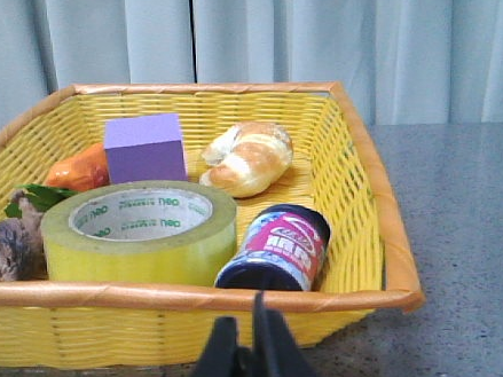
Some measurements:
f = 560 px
If the purple cube at (146, 147) were nudged slightly to the left from the camera's view, would the purple cube at (146, 147) and the ginger-like root end up further apart or closer together? closer together
Camera's view: is leftward or rightward the way to push the purple cube at (146, 147) so it ends up touching the ginger-like root? leftward
